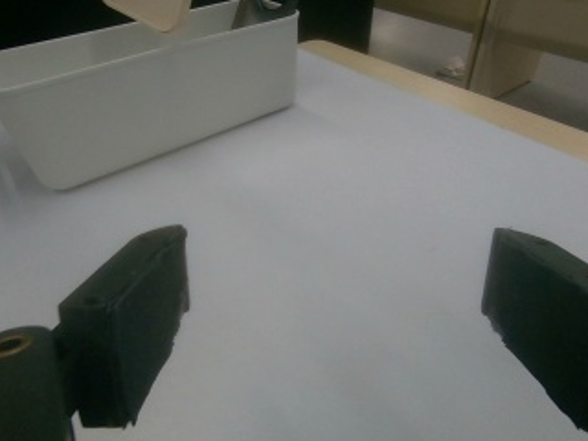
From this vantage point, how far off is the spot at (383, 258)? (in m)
0.267
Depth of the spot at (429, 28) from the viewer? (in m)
2.757
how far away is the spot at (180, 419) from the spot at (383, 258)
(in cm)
15.4
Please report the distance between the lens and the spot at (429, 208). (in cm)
30.2
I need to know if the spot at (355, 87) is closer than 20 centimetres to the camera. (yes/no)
No
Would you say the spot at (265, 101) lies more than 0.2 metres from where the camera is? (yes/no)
Yes
